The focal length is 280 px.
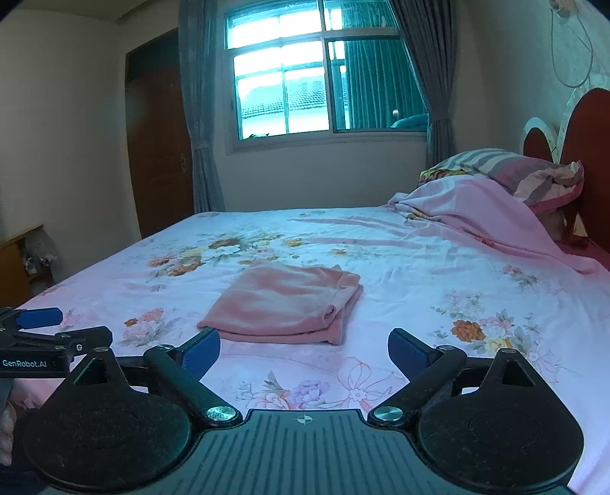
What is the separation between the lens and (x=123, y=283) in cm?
71.3

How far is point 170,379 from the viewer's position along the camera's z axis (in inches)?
2.72

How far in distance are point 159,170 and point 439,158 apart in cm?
237.0

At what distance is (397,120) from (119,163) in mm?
2609

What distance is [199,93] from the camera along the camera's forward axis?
1.872 m

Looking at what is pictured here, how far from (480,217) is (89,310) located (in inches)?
45.71

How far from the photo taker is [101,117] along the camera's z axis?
192.8 cm

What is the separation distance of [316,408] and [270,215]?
1.174m

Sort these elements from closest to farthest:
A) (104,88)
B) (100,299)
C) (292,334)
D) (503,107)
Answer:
(292,334) → (100,299) → (503,107) → (104,88)

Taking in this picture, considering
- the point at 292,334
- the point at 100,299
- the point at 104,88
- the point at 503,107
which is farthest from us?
the point at 104,88

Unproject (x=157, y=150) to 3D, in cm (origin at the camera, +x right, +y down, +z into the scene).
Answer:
(-137.4, -104.7, 222.6)

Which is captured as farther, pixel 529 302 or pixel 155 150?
pixel 155 150

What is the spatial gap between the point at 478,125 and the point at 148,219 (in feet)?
10.035

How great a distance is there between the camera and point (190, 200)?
2.318 metres

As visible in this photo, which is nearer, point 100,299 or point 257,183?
point 100,299

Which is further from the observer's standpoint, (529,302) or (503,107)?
(503,107)

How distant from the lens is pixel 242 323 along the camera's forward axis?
464mm

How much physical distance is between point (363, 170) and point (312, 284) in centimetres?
164.6

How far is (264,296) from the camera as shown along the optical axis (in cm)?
53.5

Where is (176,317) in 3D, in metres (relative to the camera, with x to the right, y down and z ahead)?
(-0.261, 0.110, 0.523)

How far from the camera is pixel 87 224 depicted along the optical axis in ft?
6.508

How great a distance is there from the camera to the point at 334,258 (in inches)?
30.28

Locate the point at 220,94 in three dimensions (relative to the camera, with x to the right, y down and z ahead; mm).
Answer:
(-713, -1422, 2007)
